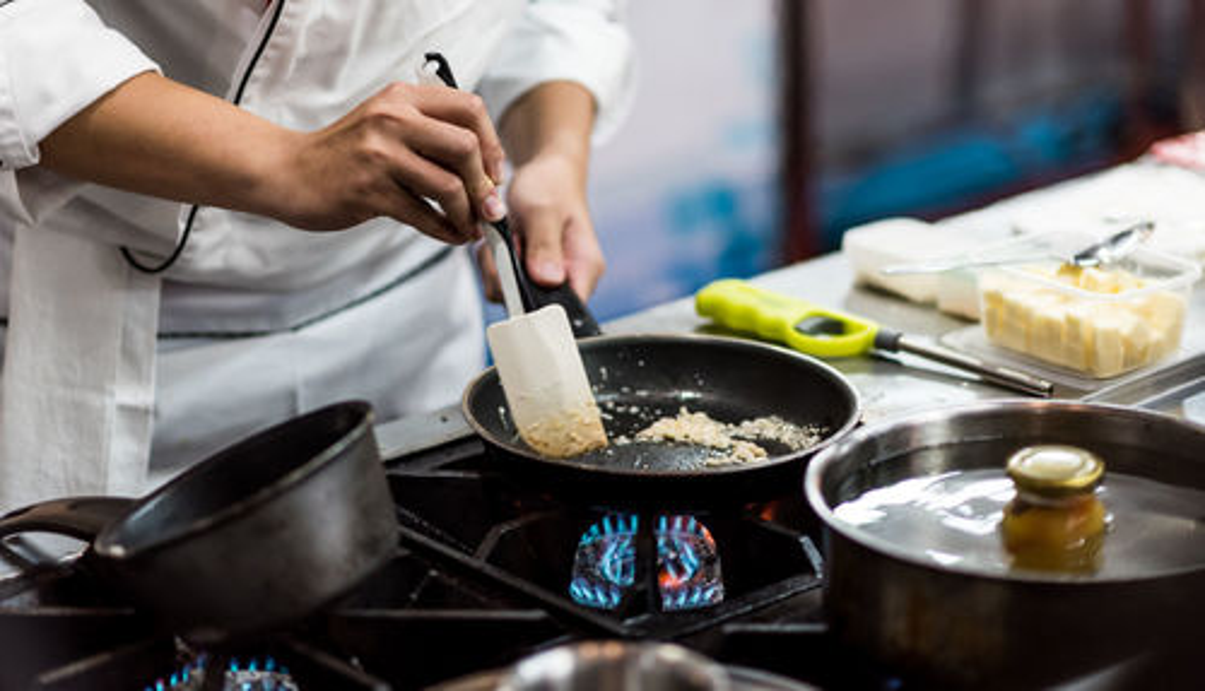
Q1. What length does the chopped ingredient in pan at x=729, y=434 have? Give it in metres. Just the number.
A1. 0.13

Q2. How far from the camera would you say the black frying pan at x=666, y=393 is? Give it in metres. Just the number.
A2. 1.41

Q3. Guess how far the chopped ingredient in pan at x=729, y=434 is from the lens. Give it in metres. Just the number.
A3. 1.32

